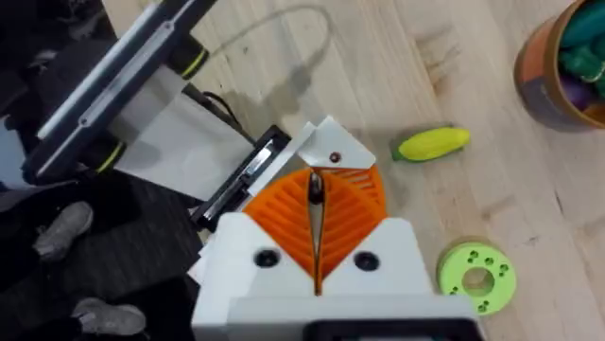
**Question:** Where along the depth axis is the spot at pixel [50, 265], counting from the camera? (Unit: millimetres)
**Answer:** Maybe 1681 mm.

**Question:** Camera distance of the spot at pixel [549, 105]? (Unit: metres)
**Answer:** About 0.353 m from the camera.

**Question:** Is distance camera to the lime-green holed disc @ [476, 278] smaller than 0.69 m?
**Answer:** Yep.

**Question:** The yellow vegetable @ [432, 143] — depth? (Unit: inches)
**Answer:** It's roughly 15.9 in from the lens.

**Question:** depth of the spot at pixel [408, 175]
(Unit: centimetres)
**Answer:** Roughly 44.1 cm from the viewpoint.

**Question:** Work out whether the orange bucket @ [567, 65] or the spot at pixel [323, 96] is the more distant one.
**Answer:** The farther one is the spot at pixel [323, 96].

